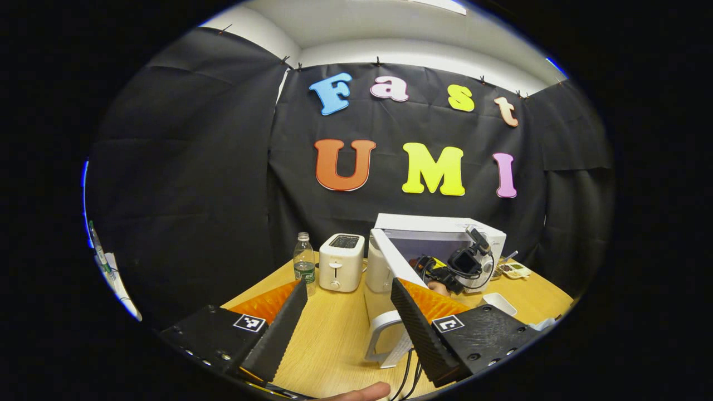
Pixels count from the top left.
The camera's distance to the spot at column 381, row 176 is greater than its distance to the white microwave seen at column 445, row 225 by 353mm.
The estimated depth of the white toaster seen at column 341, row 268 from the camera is 456mm.
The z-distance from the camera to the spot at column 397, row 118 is 832mm.
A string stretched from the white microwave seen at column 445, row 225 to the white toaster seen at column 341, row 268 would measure 343mm.
